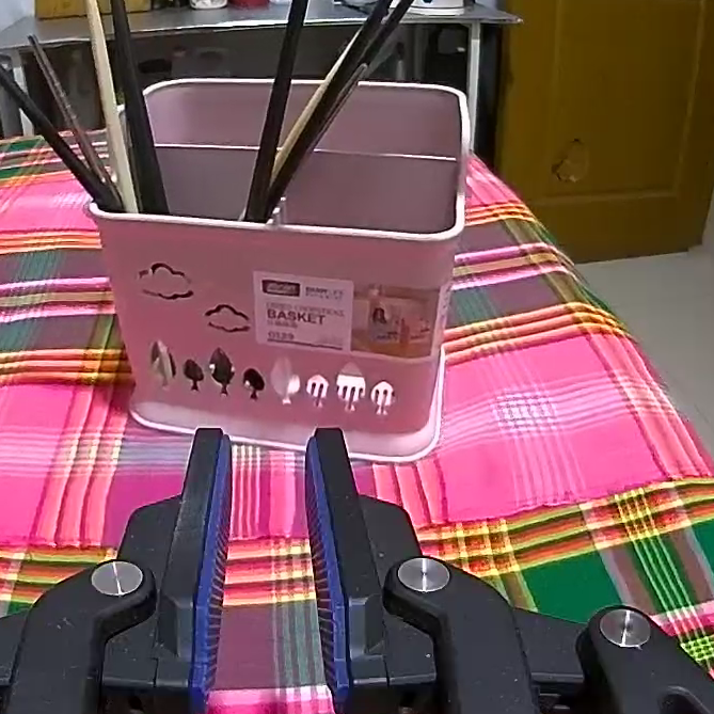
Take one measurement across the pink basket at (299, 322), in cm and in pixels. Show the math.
Real span ≈ 13.6 cm
Edges: (101, 235), (450, 278)
Span in pixels = sqrt((450 - 101)^2 + (278 - 235)^2) = 352 px
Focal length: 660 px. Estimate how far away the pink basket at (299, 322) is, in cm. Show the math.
Distance from the camera = focal length * real span / span in pixels = 660 * 13.6 / 352 = 25.5 cm
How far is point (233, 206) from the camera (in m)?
0.282
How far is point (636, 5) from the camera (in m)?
1.391
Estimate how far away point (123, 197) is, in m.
0.268
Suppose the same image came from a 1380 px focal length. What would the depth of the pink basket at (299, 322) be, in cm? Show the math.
Distance from the camera = focal length * real span / span in pixels = 1380 * 13.6 / 352 = 53.3 cm
